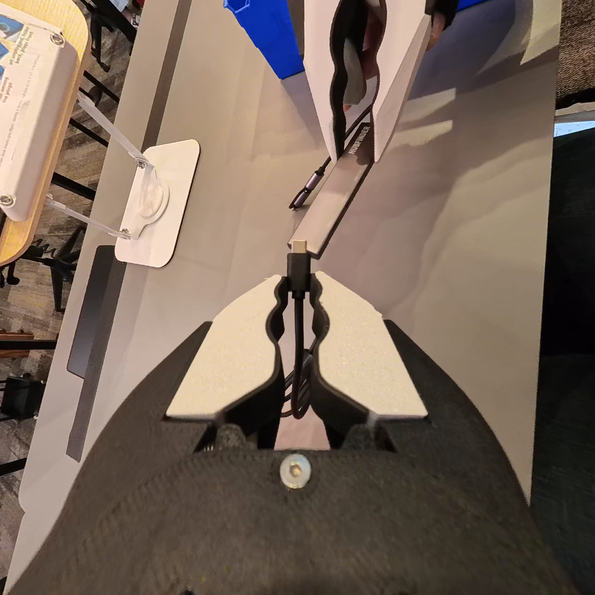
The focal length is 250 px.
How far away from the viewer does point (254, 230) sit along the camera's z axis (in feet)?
1.115

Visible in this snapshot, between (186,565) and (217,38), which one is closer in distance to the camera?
(186,565)

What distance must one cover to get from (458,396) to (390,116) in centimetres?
15.3

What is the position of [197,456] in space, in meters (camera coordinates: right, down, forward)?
(-0.020, 0.033, 0.051)

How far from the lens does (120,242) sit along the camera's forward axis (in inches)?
18.57

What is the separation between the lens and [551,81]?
0.218 m

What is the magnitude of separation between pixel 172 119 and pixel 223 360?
57.0 centimetres

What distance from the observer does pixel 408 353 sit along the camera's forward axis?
0.080 metres

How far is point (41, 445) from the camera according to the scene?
487 mm

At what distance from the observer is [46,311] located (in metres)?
2.050

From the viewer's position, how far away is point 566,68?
0.790 m

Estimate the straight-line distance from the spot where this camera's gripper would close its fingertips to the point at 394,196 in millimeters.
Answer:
185

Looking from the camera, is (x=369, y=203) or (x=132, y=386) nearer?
(x=369, y=203)

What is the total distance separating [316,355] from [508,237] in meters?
0.231

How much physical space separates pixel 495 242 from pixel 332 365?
22.6cm

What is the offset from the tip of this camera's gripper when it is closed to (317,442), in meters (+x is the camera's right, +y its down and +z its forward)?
(0.020, 0.159, 0.114)

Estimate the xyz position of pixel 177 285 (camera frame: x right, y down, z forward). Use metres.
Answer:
(-0.187, -0.019, 0.389)

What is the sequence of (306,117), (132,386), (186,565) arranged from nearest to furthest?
1. (186,565)
2. (306,117)
3. (132,386)

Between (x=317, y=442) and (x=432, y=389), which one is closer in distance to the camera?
(x=432, y=389)

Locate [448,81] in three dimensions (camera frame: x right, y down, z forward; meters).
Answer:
(0.156, -0.223, 0.257)

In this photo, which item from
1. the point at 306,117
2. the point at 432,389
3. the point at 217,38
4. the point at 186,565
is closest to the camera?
the point at 186,565

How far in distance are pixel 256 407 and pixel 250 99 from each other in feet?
1.527

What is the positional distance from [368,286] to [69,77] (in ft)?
1.386

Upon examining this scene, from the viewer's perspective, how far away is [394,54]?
0.432 ft

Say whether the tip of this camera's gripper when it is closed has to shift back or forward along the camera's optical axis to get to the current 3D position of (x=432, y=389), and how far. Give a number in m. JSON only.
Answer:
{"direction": "back", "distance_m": 0.074}

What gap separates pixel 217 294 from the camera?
13.79 inches

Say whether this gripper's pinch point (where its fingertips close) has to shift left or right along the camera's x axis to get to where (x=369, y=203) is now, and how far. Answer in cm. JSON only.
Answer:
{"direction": "right", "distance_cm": 7.8}
